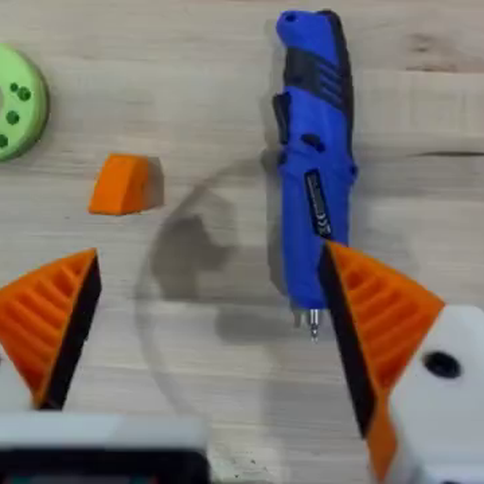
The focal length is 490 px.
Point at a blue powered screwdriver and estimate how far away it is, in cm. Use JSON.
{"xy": [315, 105], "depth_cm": 32.6}
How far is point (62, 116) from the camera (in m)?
0.375
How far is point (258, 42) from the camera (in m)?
0.362
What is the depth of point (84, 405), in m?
0.394
